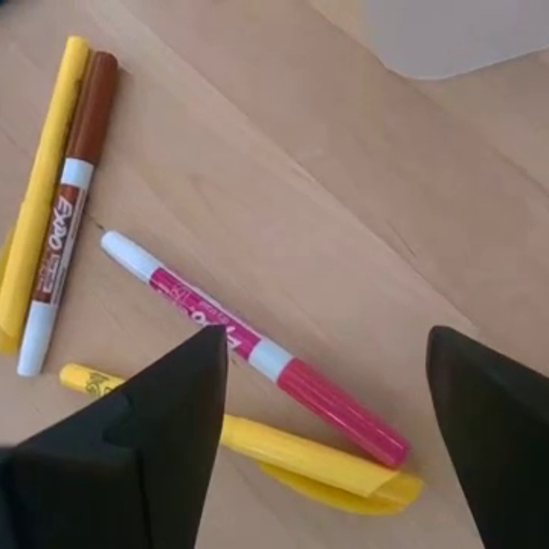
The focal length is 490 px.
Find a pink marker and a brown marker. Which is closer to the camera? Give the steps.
Pink marker: pixel (317, 394), depth ~ 16.2 cm
Brown marker: pixel (90, 124), depth ~ 20.3 cm
Depths: 16.2 < 20.3
Answer: pink marker
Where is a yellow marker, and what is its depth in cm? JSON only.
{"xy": [16, 269], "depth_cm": 20.0}
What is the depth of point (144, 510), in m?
0.058
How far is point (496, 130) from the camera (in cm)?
16.5
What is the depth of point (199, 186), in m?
0.193
